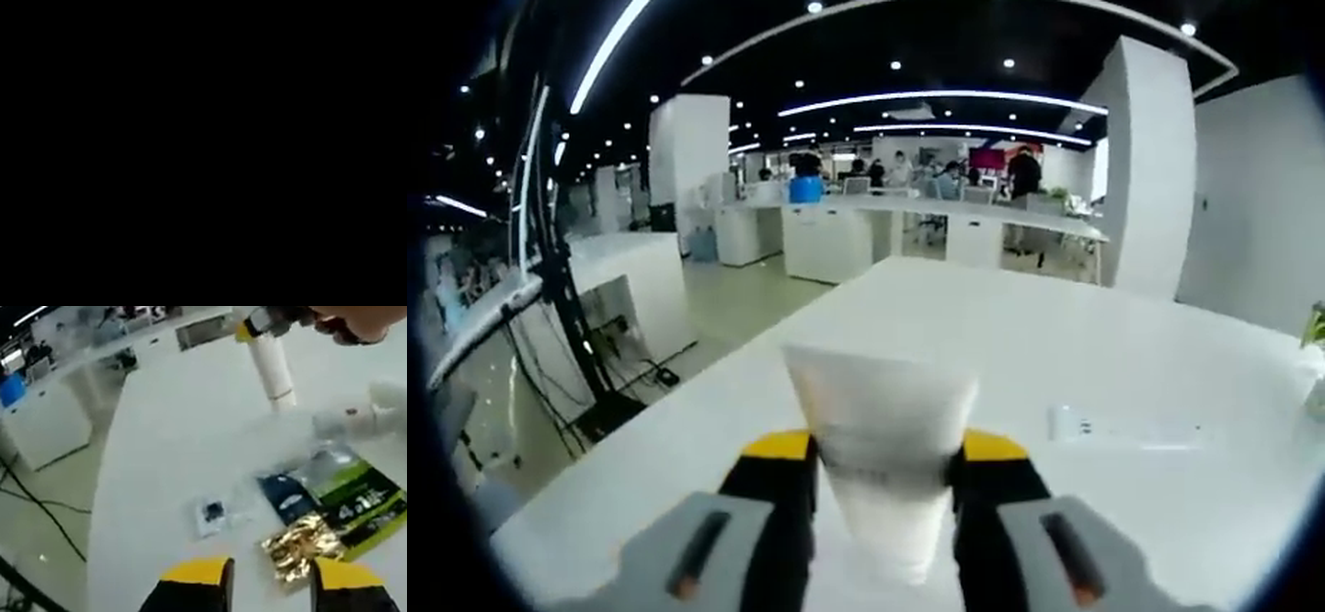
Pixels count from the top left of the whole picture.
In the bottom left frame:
> I'd like the distance from the camera to the white tube at column 270, row 372. Measure in cm.
The depth is 37.4 cm.
> How far away does the white table at column 171, row 446 sit from the point where this was shot? Measure in cm.
Estimated at 45.5 cm.
> Please determine whether the point at column 211, row 417 is closer to the camera than the point at column 78, row 389.
yes
> Between the point at column 75, row 429 and the point at column 355, row 402, which is at greater depth?
Probably the point at column 75, row 429.
> The point at column 240, row 400 and the point at column 255, row 536: which one is nearer to the camera?
The point at column 255, row 536 is nearer the lens.
> What is the depth value of the point at column 368, row 519? Measure in cm.
Roughly 21.3 cm from the viewpoint.
> What is the distance between the point at column 240, row 400 and the white table at column 171, row 446, measured point to point? Measure in cm.
About 16.3 cm apart.
